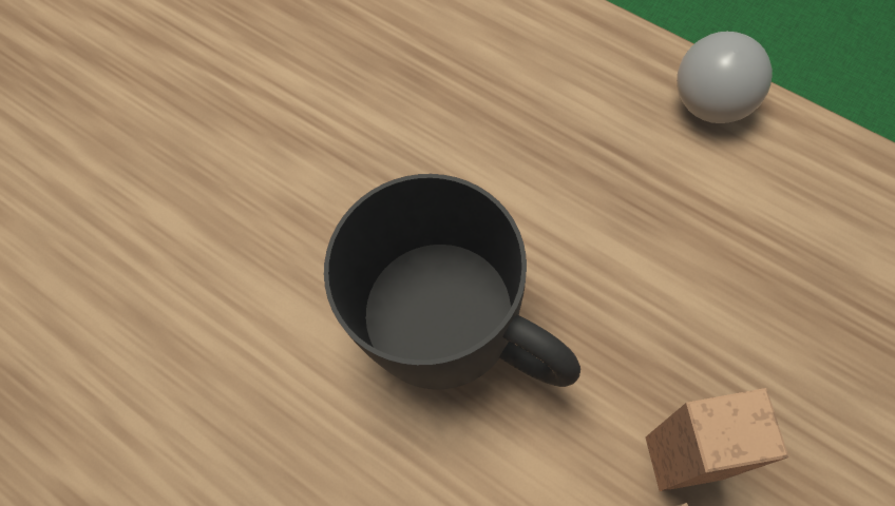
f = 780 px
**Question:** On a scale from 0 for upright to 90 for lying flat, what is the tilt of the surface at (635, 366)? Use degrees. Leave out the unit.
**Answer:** 90

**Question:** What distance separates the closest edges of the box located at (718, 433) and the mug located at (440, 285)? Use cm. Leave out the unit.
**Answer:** 3.3

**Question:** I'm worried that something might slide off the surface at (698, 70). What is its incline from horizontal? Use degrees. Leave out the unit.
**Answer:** 50

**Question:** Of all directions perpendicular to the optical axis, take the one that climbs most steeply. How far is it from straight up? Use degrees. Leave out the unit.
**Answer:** 69

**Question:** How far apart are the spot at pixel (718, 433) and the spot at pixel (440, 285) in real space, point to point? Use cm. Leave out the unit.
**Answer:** 13.8

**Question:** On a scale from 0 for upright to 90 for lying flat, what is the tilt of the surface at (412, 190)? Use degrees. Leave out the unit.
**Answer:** 1

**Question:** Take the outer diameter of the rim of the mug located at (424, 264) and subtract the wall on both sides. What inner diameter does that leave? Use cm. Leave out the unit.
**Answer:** 6.9

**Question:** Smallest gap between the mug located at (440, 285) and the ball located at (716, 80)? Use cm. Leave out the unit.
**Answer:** 10.9

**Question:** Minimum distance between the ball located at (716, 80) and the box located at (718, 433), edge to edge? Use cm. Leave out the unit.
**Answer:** 13.1

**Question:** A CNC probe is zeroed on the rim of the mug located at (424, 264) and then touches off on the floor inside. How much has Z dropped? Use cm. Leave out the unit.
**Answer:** 5.8

